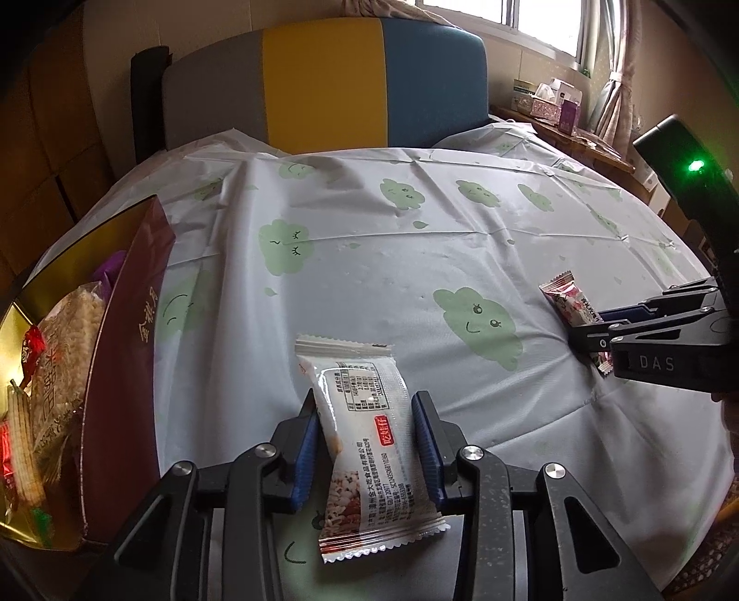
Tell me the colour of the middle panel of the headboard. The middle panel is yellow.
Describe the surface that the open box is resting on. It is resting on a pale sheet printed with smiling green cloud-like shapes.
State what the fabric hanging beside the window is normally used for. Blocking light and giving privacy
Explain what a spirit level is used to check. A spirit level is used to check whether a surface is perfectly horizontal or vertical.
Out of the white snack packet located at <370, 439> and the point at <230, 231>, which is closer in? The white snack packet located at <370, 439>.
